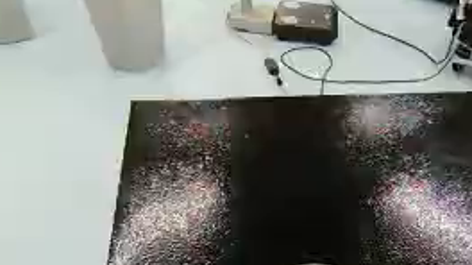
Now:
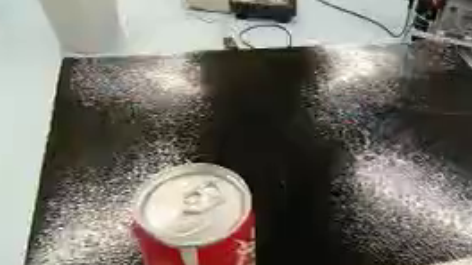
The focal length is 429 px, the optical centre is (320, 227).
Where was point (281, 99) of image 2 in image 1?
[358, 154]
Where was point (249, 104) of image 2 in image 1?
[324, 159]
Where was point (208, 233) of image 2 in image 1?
out of view
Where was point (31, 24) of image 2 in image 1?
[80, 39]
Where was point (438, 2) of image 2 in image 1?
out of view
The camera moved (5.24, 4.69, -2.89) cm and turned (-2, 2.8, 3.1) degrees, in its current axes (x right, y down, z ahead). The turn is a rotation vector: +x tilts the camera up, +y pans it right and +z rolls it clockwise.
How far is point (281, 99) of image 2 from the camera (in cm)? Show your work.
Match in image 1: (358, 154)
Lens distortion: small
Without the rotation = (358, 154) rotated by (2, -2.8, -3.1) degrees = (333, 137)
Shift in x = 333 - 281 = 52 px
Pixels from centre = 333 - 320 = 13 px
Depth = (focal length · move right - pixels from centre · move ahead) / shift = (429 · 5.24 - 13 · (-2.89)) / 52 = (2247.96 - (-37.57)) / 52 = 2285.53 / 52 = 44.0 cm
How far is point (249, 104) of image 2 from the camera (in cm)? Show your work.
Match in image 1: (324, 159)
Lens distortion: small
Without the rotation = (324, 159) rotated by (2, -2.8, -3.1) degrees = (299, 144)
Shift in x = 299 - 249 = 50 px
Pixels from centre = 299 - 320 = -21 px
Depth = (focal length · move right - pixels from centre · move ahead) / shift = (429 · 5.24 - (-21) · (-2.89)) / 50 = (2247.96 - 60.69) / 50 = 2187.27 / 50 = 43.7 cm
